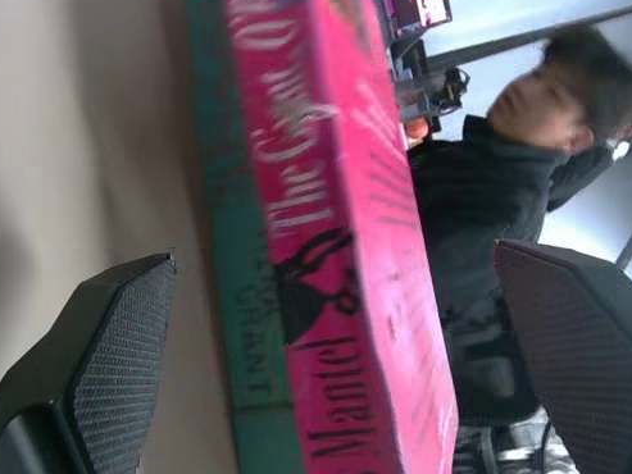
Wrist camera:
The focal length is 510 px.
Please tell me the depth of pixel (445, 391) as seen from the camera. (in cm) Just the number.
22.9
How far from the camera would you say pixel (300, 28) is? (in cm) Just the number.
13.5
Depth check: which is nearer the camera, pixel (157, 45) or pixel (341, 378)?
pixel (341, 378)
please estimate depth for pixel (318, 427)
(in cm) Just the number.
12.9
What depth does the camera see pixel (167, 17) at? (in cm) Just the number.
18.0
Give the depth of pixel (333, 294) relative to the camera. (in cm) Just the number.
12.8
